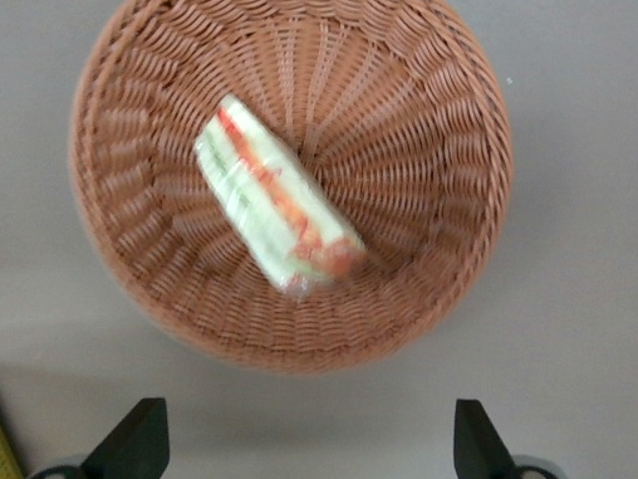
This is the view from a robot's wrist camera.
Does the direction the gripper faces take it within 40 millimeters of the sandwich? (Y/N)
Answer:
N
gap between jaw tips and the basket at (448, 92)? (Unit: millimetres)
Answer:
From the end effector fingertips to the basket it is 239 millimeters.
What is the remaining forward travel for the fingers to reach the sandwich? (Unit: millimetres)
Answer:
To be level with the sandwich, the gripper must still advance 124 millimeters.
